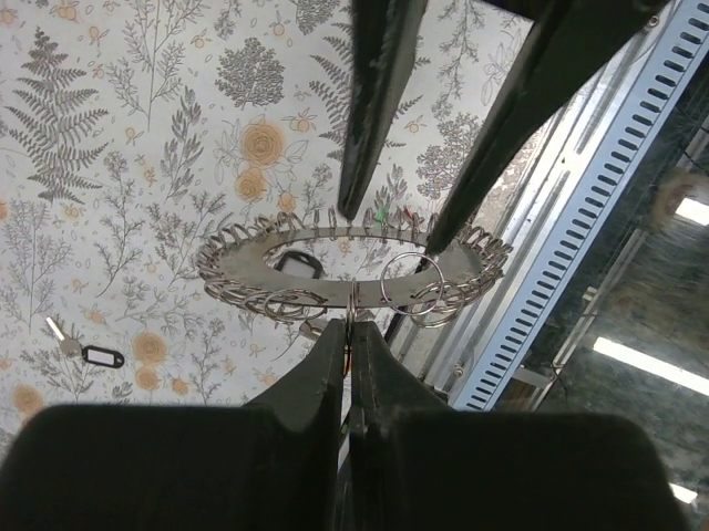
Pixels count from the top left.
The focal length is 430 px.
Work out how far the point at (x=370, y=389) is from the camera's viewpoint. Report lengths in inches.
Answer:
3.3
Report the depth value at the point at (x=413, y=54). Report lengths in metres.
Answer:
0.117
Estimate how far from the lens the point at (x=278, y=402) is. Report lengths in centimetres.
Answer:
7.5
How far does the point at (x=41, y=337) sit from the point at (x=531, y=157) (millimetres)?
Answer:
551
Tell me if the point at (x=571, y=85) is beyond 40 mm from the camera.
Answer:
Yes.
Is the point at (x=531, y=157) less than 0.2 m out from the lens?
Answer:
No.
